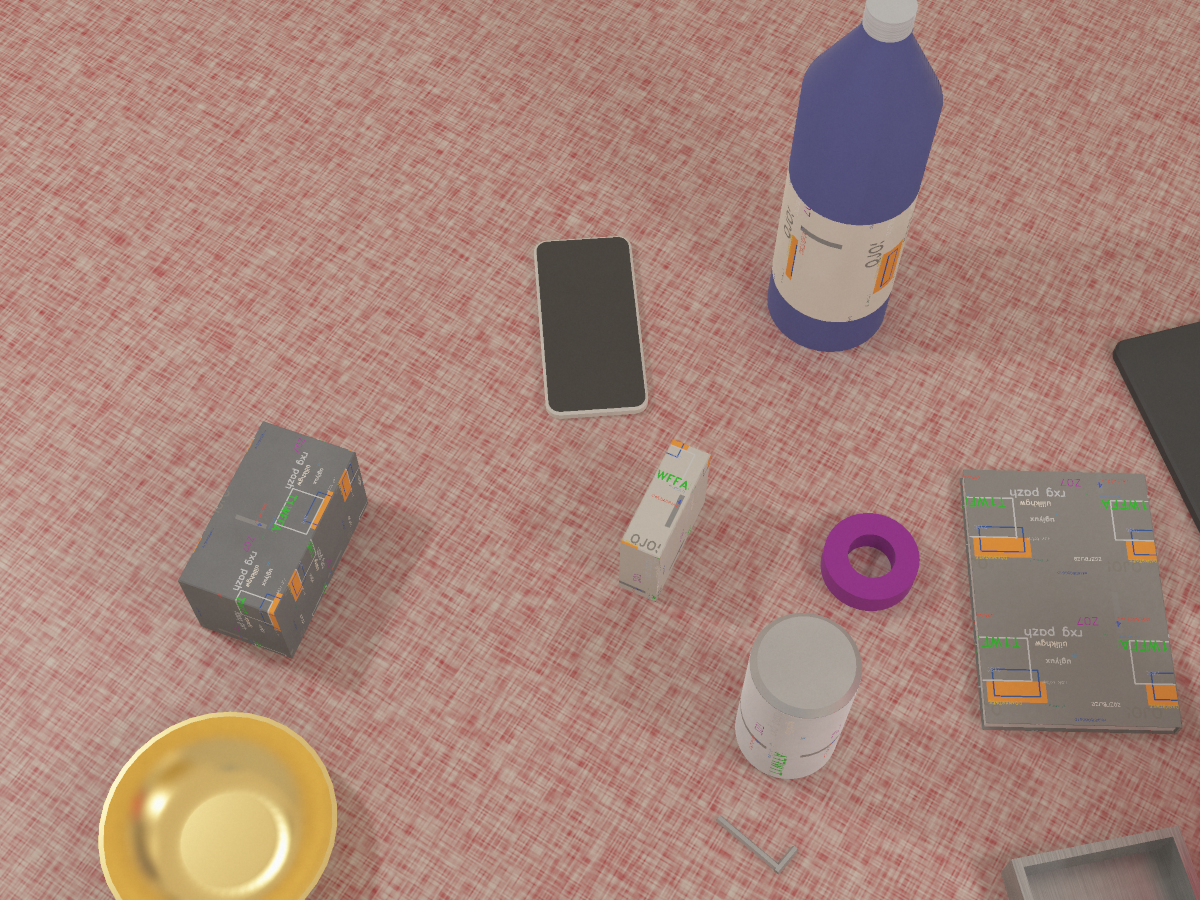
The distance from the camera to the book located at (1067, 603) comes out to one hundred thirteen centimetres.
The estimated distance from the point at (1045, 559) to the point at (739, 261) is thirty-two centimetres.
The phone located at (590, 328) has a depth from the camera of one hundred twenty-four centimetres.
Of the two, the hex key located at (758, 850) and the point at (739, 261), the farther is the point at (739, 261).
